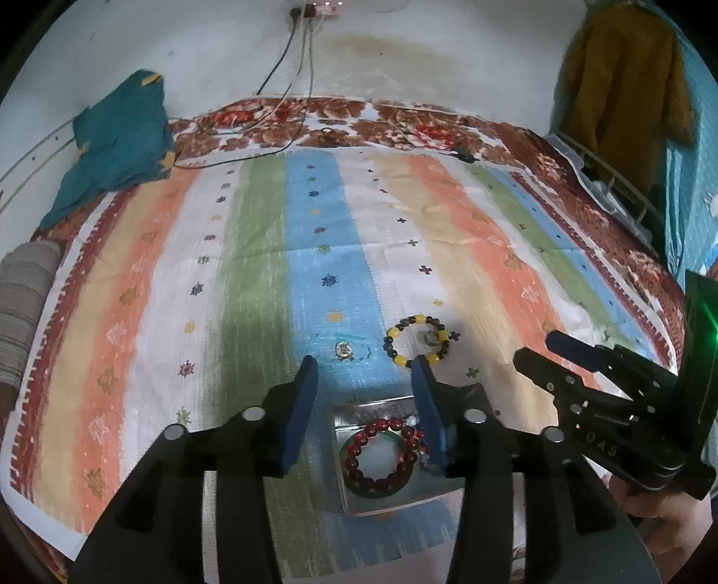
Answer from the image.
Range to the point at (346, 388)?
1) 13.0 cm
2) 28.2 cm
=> 2)
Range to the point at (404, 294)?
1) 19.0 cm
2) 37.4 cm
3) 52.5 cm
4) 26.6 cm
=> 2)
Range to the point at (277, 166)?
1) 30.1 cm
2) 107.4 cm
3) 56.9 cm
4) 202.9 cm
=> 3)
